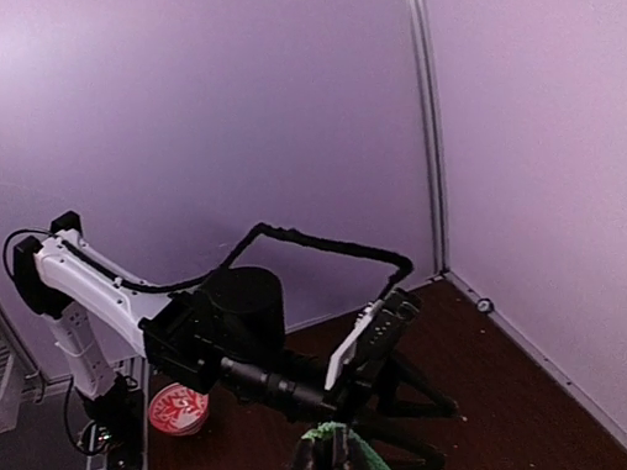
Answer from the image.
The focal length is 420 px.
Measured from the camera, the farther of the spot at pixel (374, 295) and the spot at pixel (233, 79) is the spot at pixel (374, 295).
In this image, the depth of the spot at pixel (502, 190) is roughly 700 millimeters.
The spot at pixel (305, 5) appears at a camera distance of 685 millimeters.
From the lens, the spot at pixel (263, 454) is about 611 millimeters away.
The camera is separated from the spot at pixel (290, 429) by 650 millimeters.
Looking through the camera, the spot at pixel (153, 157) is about 720 millimeters away.
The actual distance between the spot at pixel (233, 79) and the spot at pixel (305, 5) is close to 190 millimeters.
